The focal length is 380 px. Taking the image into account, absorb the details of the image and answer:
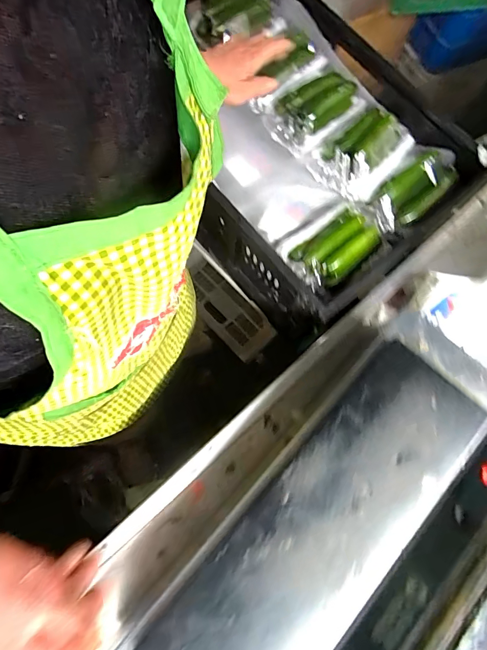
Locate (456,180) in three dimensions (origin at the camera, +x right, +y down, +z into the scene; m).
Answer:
(0.357, -0.242, 0.644)

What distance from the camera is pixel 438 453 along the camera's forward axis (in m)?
0.377

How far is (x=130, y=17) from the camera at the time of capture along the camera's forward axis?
19.3 centimetres

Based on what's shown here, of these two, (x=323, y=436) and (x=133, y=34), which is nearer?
(x=133, y=34)

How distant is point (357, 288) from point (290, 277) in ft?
0.311

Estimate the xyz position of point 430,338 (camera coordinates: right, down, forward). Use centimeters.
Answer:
(21.0, 1.5, 43.1)

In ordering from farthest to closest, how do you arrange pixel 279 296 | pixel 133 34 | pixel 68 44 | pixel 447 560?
pixel 279 296 → pixel 447 560 → pixel 133 34 → pixel 68 44

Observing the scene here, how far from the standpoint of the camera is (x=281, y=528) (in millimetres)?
357

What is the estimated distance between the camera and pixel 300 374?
514 millimetres

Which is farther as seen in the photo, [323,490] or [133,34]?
[323,490]

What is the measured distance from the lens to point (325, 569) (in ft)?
1.125

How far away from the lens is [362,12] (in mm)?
1211

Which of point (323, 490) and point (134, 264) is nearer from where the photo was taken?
point (134, 264)

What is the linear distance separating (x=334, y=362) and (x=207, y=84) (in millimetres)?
359

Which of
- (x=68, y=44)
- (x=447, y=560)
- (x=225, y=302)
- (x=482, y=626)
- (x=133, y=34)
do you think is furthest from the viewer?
(x=225, y=302)

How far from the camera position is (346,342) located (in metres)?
0.510

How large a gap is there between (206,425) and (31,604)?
994 mm

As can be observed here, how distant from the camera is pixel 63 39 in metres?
0.163

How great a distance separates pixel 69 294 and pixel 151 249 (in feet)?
0.175

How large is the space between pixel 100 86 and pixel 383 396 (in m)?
0.349

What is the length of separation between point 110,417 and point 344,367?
32.6 centimetres

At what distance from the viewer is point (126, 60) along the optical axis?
198 millimetres

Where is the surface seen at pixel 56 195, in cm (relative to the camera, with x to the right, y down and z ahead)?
(-8.9, -6.2, 18.3)
